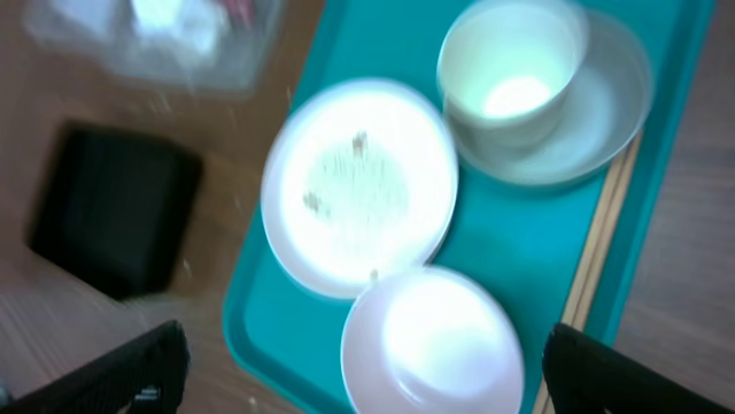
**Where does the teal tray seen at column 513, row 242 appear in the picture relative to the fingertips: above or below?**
above

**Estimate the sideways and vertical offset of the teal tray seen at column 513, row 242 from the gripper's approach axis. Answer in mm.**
109 to the right, 67 down

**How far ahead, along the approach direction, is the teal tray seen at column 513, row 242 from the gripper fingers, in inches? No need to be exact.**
7

